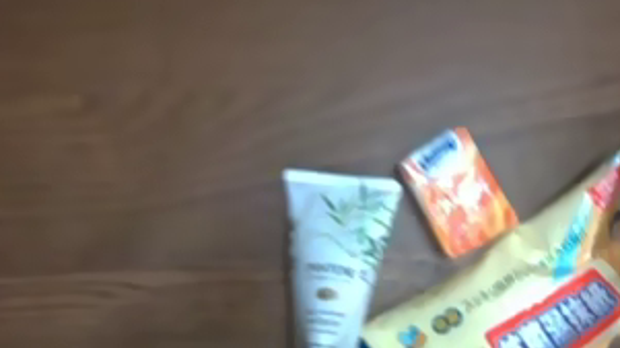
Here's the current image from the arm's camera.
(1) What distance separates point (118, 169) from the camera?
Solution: Roughly 46.8 cm.
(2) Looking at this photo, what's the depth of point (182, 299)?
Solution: Roughly 45.4 cm.
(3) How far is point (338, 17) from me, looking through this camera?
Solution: Roughly 48.0 cm.
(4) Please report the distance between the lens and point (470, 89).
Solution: Roughly 47.0 cm.
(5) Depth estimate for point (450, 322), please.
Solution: Roughly 41.7 cm.
